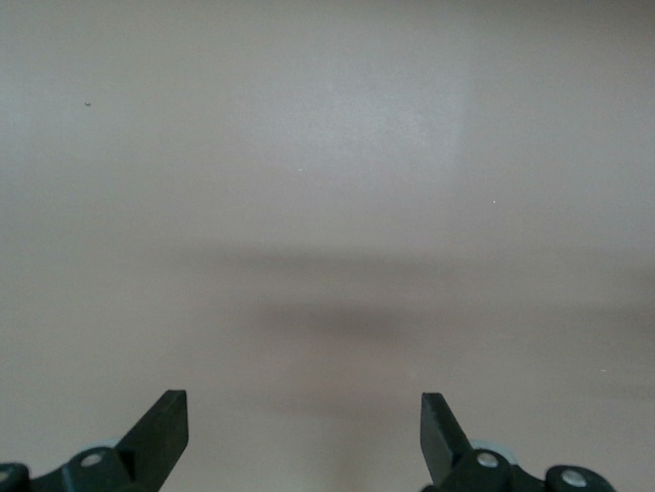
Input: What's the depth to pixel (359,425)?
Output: It's 24.1 inches away.
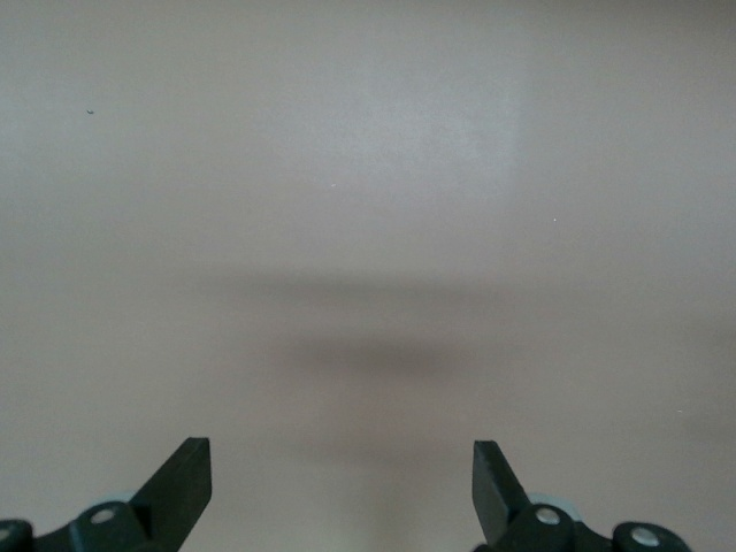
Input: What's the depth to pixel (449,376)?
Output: It's 22.8 inches away.
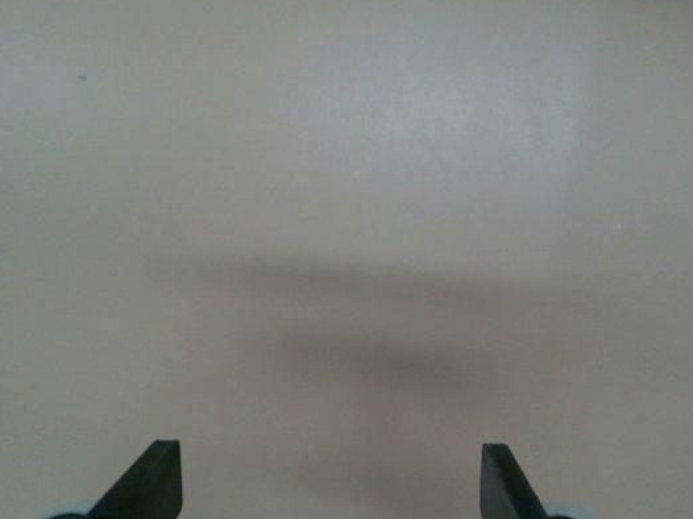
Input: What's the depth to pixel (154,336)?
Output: It's 22.8 inches away.
